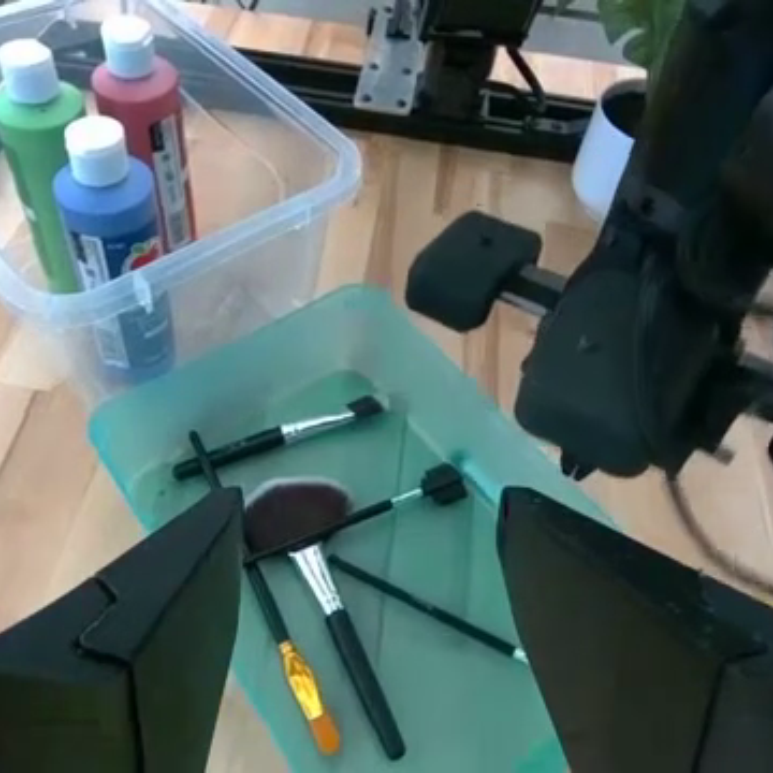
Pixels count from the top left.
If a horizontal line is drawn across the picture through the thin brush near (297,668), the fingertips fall above it.
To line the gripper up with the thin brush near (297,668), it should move 0.018 meters to the left and 0.189 meters down.
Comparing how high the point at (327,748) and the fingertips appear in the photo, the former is lower.
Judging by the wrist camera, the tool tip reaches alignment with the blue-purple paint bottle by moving up.
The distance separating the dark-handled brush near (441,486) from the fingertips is 0.306 meters.
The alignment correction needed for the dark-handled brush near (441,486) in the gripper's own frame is 0.065 meters to the right and 0.135 meters down.
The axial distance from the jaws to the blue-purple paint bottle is 0.253 meters.
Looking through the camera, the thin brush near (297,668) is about 0.341 meters away.
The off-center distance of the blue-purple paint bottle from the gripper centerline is 0.112 meters to the left.
